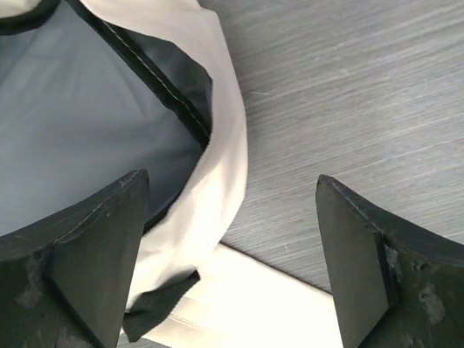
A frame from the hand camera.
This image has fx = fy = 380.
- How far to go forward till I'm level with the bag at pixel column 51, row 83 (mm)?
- 104 mm along the approach axis.
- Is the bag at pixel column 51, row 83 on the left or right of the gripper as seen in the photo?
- Hmm, left.
